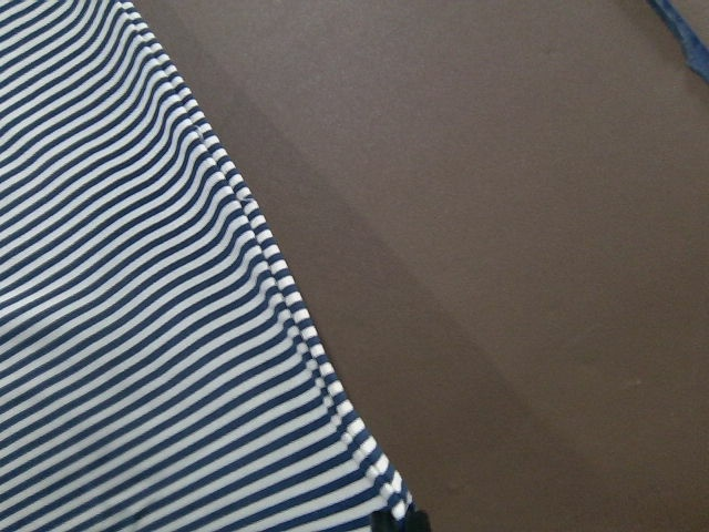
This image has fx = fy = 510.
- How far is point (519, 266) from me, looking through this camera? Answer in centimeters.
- about 19.2 centimetres
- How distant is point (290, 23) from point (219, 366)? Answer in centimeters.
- about 14.2 centimetres
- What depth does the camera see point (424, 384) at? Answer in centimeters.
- about 19.0 centimetres
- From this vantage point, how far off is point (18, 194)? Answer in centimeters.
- about 21.4 centimetres
